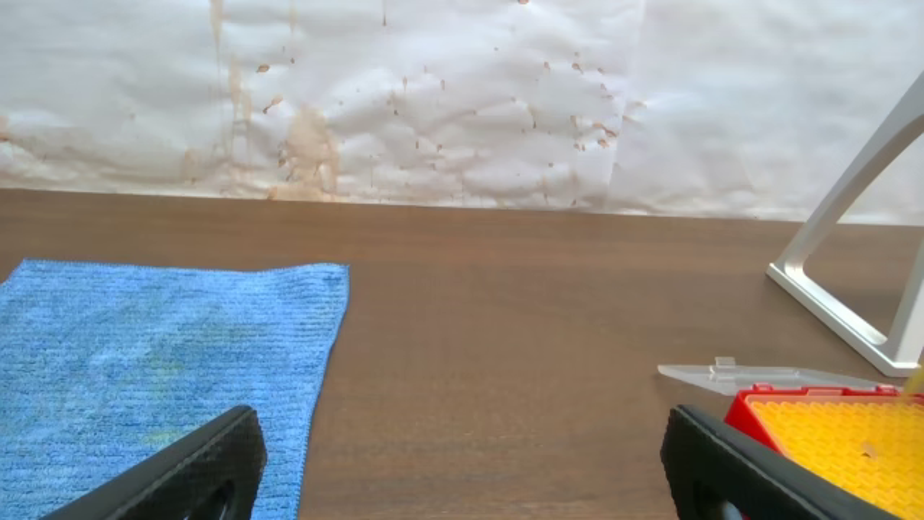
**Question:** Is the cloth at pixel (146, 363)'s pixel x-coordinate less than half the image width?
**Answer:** yes

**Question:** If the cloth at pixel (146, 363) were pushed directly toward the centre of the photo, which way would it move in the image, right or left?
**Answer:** right

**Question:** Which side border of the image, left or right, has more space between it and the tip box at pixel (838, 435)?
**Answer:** left

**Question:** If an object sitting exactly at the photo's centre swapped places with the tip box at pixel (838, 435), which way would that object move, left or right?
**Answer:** right

